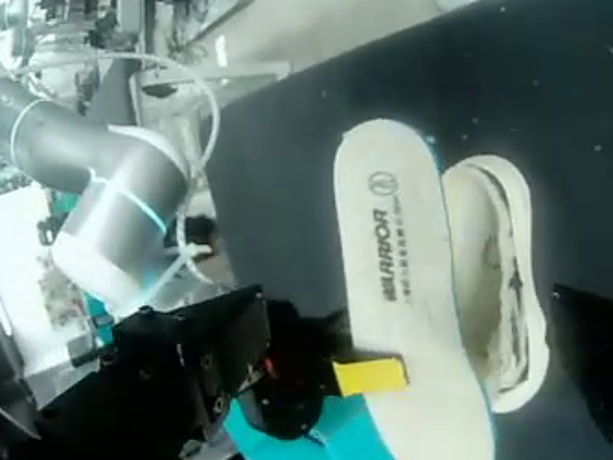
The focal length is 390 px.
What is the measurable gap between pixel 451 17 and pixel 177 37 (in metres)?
2.313

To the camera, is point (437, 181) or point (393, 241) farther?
point (393, 241)

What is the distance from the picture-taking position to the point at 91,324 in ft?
5.625

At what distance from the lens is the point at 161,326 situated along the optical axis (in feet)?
0.265

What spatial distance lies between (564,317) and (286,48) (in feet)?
5.331

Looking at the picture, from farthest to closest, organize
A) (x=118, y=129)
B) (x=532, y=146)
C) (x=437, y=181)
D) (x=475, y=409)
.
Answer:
(x=118, y=129) > (x=532, y=146) > (x=475, y=409) > (x=437, y=181)

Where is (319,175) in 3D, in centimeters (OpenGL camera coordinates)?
(1.6, 6.7, -47.9)

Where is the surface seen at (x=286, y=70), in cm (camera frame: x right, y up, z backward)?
(-10.4, 65.5, -153.9)

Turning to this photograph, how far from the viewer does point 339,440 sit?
1.296ft

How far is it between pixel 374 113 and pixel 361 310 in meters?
0.235

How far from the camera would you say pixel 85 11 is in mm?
2730

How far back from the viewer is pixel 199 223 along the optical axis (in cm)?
136.2

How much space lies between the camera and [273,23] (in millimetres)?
1523

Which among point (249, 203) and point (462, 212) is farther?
point (249, 203)

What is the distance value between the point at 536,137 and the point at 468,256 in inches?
4.57

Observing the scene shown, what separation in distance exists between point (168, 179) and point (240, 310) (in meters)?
0.308

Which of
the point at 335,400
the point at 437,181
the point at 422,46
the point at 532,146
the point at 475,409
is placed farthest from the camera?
the point at 335,400

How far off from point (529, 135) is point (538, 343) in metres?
0.196

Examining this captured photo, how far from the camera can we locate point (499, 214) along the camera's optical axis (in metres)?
0.263

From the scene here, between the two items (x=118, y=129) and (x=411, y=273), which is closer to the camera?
(x=411, y=273)

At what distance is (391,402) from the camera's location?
22.8 centimetres

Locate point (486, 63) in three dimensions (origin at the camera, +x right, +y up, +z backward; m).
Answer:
(0.147, 0.137, -0.276)

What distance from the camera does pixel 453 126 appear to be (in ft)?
1.049
